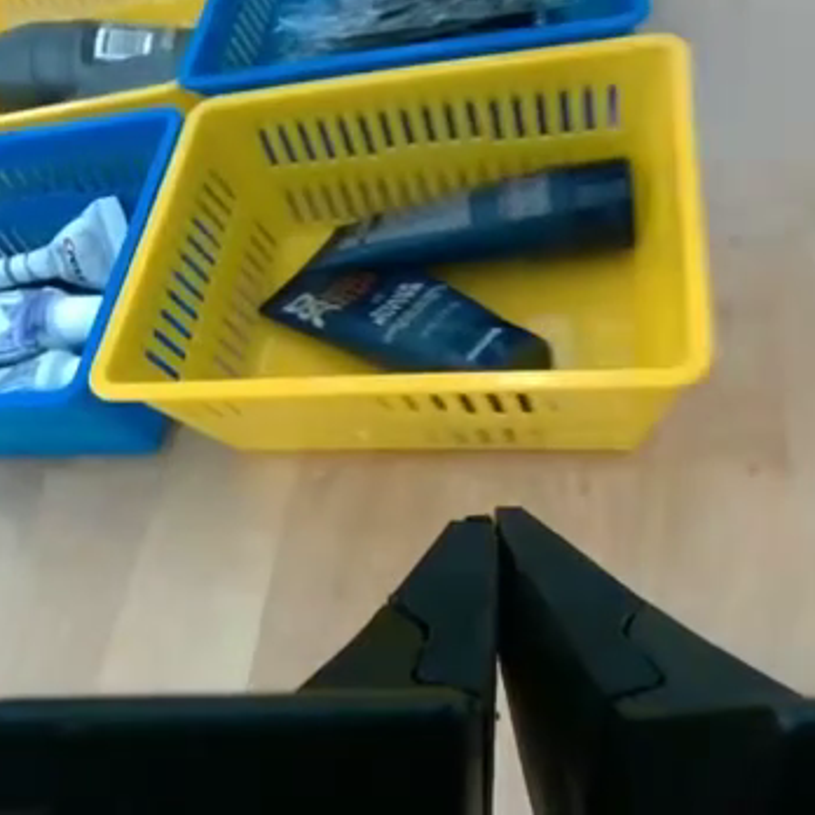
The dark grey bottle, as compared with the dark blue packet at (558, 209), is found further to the left in the image.
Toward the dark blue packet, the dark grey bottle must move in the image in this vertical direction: down.
